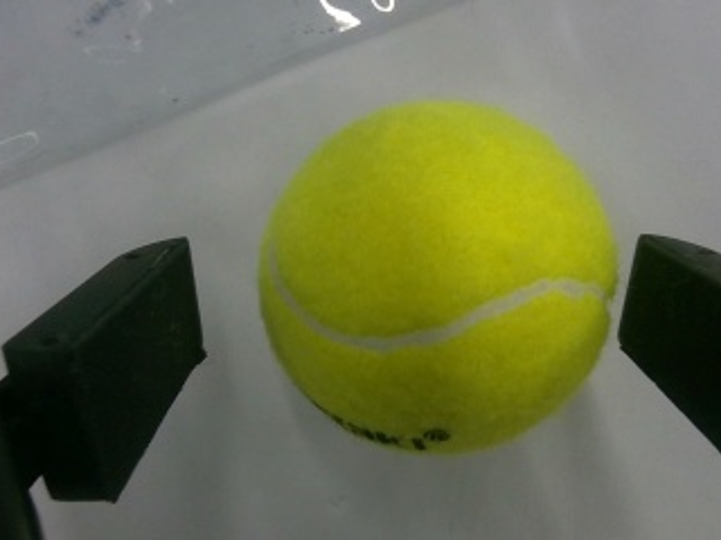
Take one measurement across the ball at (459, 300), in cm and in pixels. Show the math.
Physical span ~ 5.6 cm
Endpoints: (313, 154), (562, 402)
Span in pixels = sqrt((562 - 313)**2 + (402 - 154)**2) = 351 px
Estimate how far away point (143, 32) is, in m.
0.137
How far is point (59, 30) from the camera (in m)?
0.137
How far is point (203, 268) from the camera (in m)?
0.130
